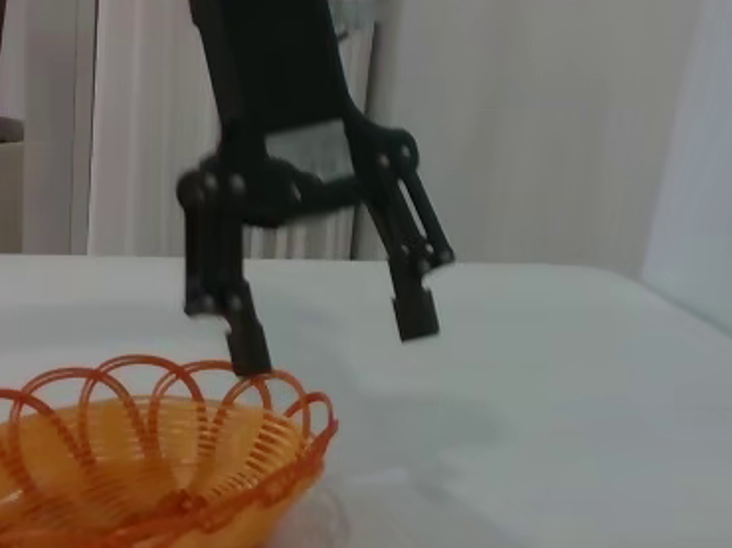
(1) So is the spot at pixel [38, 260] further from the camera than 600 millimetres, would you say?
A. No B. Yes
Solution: B
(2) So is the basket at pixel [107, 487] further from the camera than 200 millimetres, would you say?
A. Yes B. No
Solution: A
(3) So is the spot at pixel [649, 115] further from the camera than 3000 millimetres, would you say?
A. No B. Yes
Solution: A
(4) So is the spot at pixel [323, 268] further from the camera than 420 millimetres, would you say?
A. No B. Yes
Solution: B
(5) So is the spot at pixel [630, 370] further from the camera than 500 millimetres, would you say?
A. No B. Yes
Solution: B
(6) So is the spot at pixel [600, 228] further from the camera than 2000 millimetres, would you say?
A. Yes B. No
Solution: B
